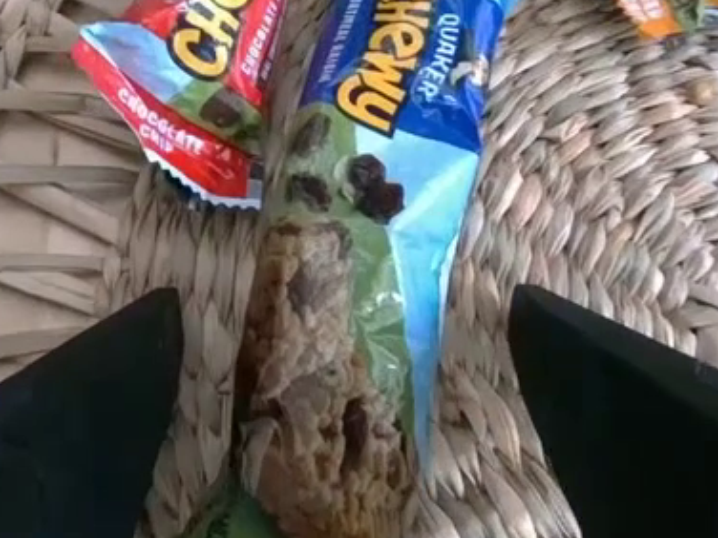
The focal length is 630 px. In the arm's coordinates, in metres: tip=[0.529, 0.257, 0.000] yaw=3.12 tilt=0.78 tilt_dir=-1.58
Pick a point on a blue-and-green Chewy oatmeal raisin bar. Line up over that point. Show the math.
Blue-and-green Chewy oatmeal raisin bar: pixel (373, 205)
Spot straight below the gripper: (339, 313)
Offset right in the picture ≈ 0.005 m
Offset up in the picture ≈ 0.012 m
Picture right, in the arm's axes = (cos(yaw), sin(yaw)) = (cos(3.12), sin(3.12)) = (-1.000, 0.022)
Picture up, in the arm's axes = (-sin(yaw), cos(yaw)) = (-0.022, -1.000)
Move = offset right × picture right + offset up × picture up = 0.005 × (-1.000, 0.022) + 0.012 × (-0.022, -1.000) = (-0.005, -0.012) m
New position = tip + move = (0.529, 0.257) + (-0.005, -0.012) = (0.524, 0.245) m
Length of the move = √((-0.005)² + (-0.012)²) = 0.013 m
Lined up before moving (within 0.02 m)? 0.013 < 0.02, so yes
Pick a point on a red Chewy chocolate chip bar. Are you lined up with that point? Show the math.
Red Chewy chocolate chip bar: pixel (211, 33)
Spot straight below the gripper: (339, 313)
Offset right in the picture ≈ -0.022 m
Offset up in the picture ≈ 0.044 m
Picture right, in the arm's axes = (cos(yaw), sin(yaw)) = (cos(3.12), sin(3.12)) = (-1.000, 0.022)
Picture up, in the arm's axes = (-sin(yaw), cos(yaw)) = (-0.022, -1.000)
Move = offset right × picture right + offset up × picture up = -0.022 × (-1.000, 0.022) + 0.044 × (-0.022, -1.000) = (0.021, -0.044) m
New position = tip + move = (0.529, 0.257) + (0.021, -0.044) = (0.550, 0.213) m
Length of the move = √(0.021² + (-0.044)²) = 0.049 m
Lined up (within 0.02 m)? 0.049 ≥ 0.02, so no
